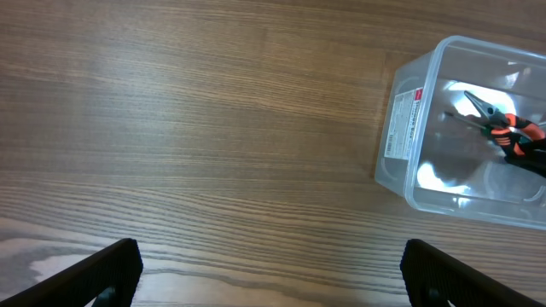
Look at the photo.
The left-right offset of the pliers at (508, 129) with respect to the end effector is 32 centimetres right.
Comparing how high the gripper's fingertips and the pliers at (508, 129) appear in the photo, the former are lower.
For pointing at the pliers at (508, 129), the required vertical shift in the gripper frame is down.
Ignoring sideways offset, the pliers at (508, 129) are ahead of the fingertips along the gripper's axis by 29 centimetres.
